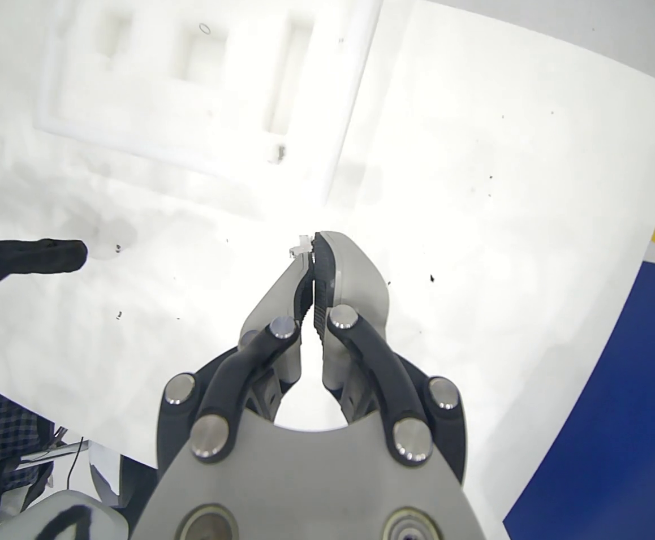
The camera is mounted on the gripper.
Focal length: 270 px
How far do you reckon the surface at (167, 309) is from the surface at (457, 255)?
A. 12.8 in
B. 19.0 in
A

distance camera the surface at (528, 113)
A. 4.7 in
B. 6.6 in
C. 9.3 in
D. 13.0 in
C

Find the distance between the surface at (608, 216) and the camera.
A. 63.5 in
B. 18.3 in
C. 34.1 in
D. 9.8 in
D

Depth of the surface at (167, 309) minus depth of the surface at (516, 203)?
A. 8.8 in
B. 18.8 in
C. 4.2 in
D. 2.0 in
D

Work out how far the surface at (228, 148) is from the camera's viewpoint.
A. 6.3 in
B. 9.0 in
B

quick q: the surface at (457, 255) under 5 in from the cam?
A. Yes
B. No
B

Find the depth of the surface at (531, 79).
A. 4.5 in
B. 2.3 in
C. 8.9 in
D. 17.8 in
C

